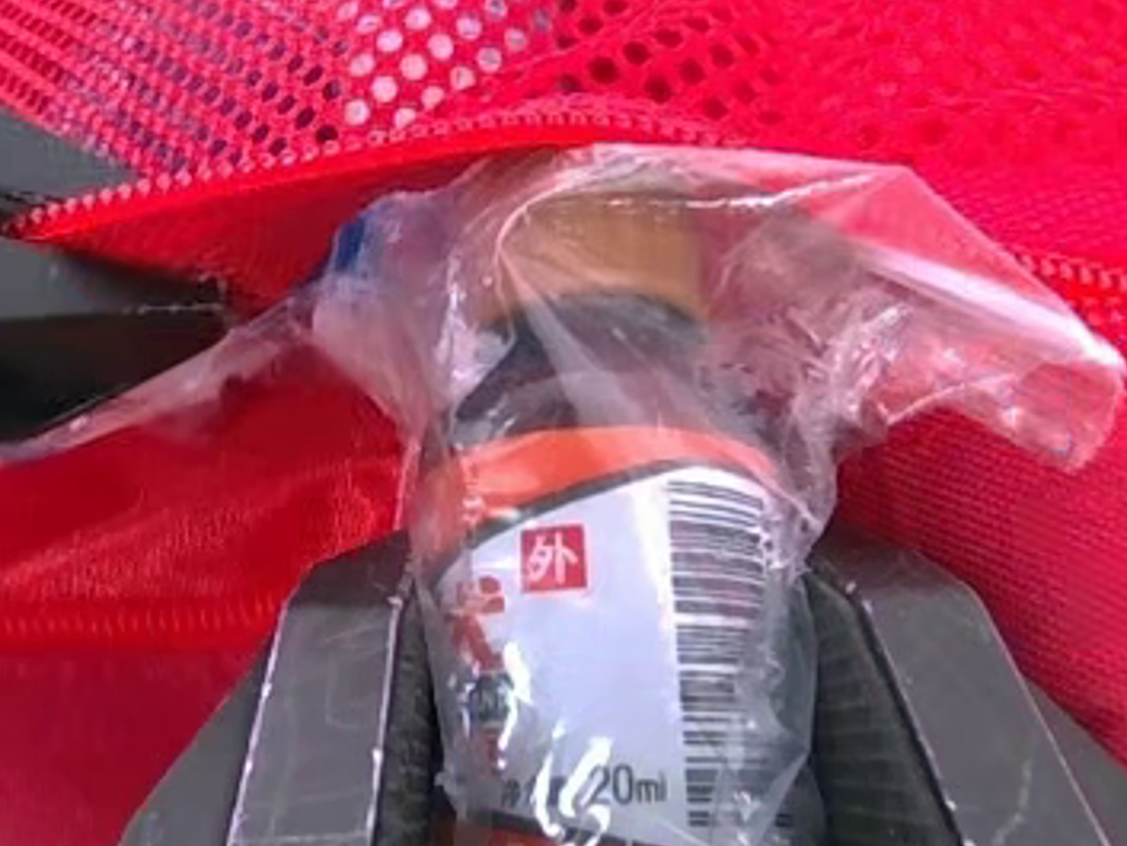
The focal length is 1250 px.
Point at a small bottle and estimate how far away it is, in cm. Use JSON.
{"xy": [627, 665], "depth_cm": 7.3}
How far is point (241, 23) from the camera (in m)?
0.13
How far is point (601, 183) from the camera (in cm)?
8.9
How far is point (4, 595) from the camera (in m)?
0.14
